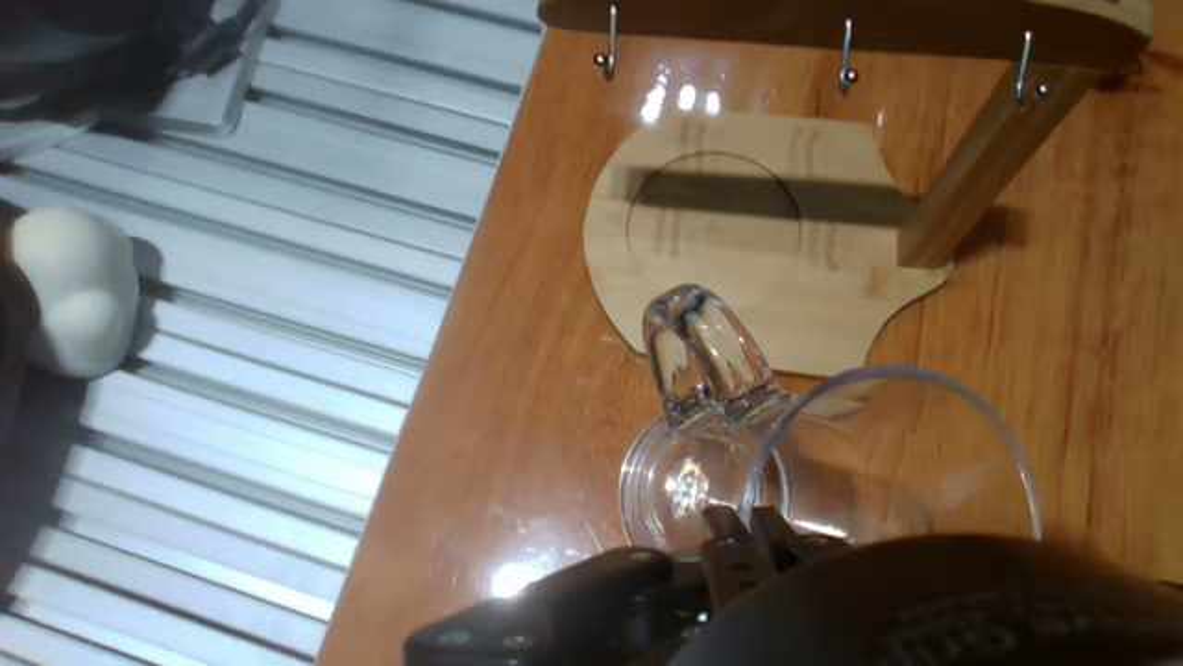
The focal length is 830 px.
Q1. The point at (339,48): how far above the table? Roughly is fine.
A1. about 0.00 m

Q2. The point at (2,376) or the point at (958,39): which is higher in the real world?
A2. the point at (958,39)

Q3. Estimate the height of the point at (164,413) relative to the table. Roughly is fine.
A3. about 0.00 m

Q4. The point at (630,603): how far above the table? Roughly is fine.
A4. about 0.31 m

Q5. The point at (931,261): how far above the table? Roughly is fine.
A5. about 0.02 m

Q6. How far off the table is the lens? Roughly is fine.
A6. about 0.44 m

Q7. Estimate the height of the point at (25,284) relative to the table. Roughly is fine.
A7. about 0.07 m

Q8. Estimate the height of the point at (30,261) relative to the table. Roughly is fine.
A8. about 0.07 m

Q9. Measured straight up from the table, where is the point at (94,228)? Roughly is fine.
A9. about 0.05 m

